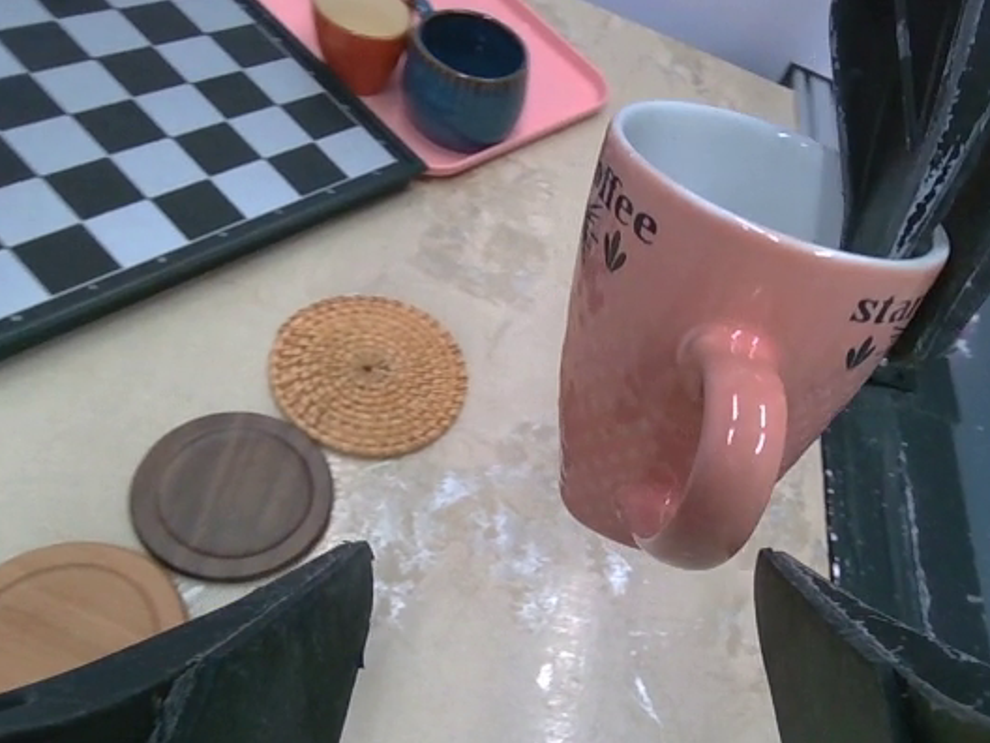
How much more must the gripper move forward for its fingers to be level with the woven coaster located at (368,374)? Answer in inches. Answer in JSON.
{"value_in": 8.8}

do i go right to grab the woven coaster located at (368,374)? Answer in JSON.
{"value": false}

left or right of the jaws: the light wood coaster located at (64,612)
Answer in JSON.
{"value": "left"}

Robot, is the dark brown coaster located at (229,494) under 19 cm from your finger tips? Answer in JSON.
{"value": false}

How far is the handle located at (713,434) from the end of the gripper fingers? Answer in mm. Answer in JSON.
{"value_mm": 53}

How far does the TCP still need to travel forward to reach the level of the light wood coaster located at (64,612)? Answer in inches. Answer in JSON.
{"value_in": 2.8}

